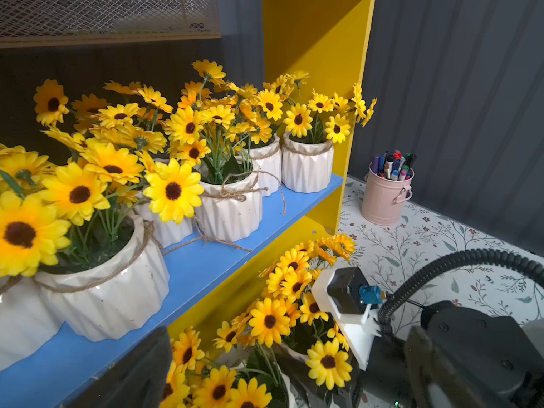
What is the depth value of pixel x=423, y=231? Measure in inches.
20.8 inches
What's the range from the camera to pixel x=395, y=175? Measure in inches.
19.2 inches
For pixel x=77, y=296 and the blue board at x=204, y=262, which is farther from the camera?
the blue board at x=204, y=262
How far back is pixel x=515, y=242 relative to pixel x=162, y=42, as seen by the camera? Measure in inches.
3.4 inches
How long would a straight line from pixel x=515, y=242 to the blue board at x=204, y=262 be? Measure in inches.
27.8 inches
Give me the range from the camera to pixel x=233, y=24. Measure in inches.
20.6 inches
